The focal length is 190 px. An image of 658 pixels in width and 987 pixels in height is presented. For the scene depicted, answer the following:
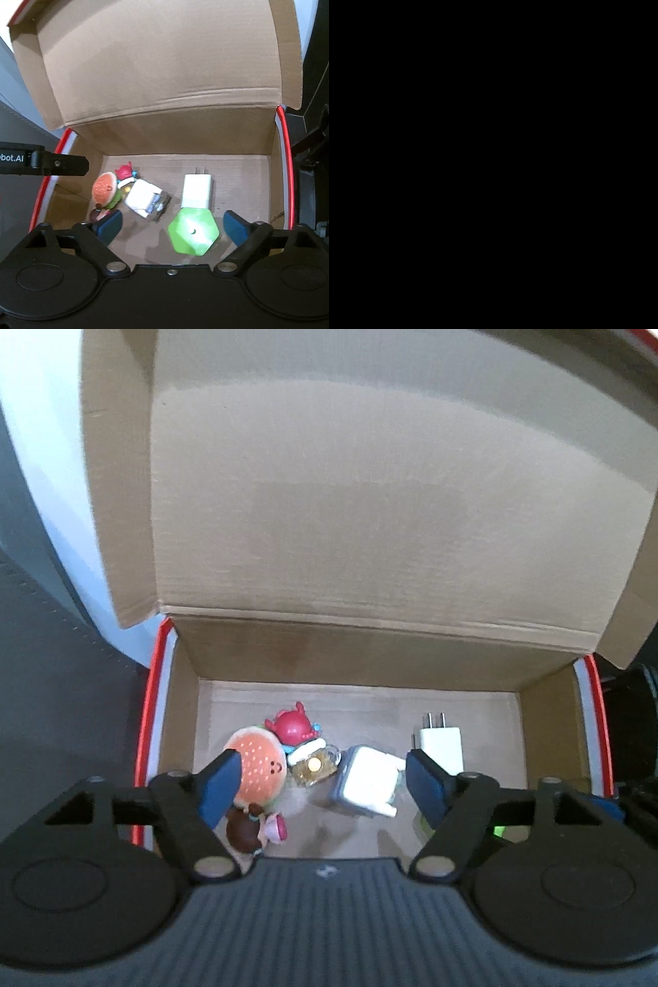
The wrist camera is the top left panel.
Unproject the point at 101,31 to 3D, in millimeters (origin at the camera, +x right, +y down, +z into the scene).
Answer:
(-74, -152, 168)

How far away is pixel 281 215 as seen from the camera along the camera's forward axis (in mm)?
144

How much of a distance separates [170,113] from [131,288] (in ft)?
0.608

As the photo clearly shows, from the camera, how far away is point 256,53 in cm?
13.1

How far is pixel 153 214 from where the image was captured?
244 mm

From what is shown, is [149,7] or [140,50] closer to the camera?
[149,7]

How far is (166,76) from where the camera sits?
0.586 feet

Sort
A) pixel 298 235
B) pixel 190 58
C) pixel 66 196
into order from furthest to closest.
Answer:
pixel 66 196
pixel 190 58
pixel 298 235

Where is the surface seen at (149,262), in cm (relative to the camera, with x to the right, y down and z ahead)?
(-2.3, 14.1, 24.5)

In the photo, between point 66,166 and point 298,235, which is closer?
point 298,235

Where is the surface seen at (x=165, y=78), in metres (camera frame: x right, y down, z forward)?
(0.000, -0.089, 0.180)

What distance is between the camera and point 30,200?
0.874 ft

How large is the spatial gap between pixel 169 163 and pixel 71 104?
18.2 cm

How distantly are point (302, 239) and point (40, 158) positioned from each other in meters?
0.163

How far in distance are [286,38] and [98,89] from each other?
0.216m

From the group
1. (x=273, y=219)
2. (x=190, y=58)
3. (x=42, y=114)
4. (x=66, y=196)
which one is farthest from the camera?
(x=66, y=196)

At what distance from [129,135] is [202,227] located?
0.550 feet

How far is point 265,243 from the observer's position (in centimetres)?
7.2

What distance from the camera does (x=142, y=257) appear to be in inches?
9.92

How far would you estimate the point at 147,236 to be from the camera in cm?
26.4

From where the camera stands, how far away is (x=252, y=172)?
243 mm

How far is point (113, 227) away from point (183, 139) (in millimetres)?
170

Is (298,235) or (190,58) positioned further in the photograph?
(190,58)
